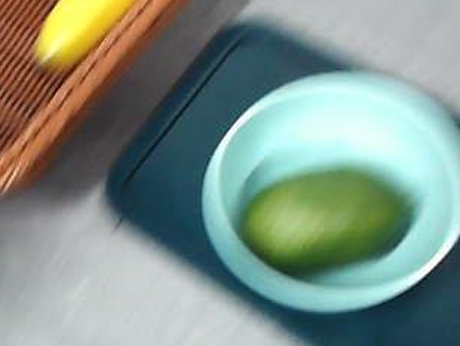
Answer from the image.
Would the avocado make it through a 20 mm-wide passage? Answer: nope
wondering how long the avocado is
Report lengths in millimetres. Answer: 77 mm
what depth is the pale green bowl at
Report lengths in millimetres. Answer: 344 mm
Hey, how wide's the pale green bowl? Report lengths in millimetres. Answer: 127 mm
